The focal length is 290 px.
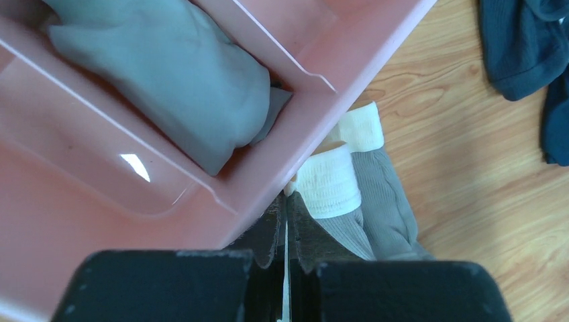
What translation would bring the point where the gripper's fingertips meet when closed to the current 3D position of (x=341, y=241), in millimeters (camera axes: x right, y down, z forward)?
(30, 25, 8)

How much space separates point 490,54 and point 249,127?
19.9 cm

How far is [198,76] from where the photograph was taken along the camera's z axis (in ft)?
0.400

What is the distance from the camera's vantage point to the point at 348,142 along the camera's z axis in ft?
0.612

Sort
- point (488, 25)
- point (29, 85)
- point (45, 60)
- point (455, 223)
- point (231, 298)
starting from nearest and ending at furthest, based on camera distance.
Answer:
point (231, 298)
point (45, 60)
point (29, 85)
point (488, 25)
point (455, 223)

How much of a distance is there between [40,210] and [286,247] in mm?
124

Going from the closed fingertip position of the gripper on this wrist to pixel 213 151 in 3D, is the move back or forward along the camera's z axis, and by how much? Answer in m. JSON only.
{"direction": "back", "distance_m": 0.019}

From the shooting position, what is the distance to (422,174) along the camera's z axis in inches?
8.93

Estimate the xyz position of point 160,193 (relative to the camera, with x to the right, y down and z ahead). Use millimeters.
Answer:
(-77, 18, 173)

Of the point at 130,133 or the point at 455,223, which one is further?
the point at 455,223

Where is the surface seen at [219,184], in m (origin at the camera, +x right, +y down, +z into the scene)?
(-0.032, 0.010, 0.134)

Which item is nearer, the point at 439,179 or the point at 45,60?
the point at 45,60

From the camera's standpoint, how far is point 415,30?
199 mm

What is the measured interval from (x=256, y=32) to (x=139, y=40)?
0.047 metres

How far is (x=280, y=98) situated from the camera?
14.3cm

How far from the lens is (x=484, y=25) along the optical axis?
0.683 feet

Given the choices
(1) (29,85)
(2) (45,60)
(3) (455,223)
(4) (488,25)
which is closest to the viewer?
(2) (45,60)

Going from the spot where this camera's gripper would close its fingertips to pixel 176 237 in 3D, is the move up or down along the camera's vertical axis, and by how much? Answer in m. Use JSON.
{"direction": "down", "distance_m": 0.023}

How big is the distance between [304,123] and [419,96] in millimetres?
134

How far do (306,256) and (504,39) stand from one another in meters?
0.235

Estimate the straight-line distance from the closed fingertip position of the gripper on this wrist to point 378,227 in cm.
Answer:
9.6

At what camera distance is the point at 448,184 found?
237 mm

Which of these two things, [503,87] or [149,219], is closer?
[149,219]

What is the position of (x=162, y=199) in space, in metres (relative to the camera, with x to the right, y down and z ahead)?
(-0.077, 0.022, 0.174)

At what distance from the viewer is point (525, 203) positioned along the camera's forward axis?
0.268 metres

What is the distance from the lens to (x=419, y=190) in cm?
22.9

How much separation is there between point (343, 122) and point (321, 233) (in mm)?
101
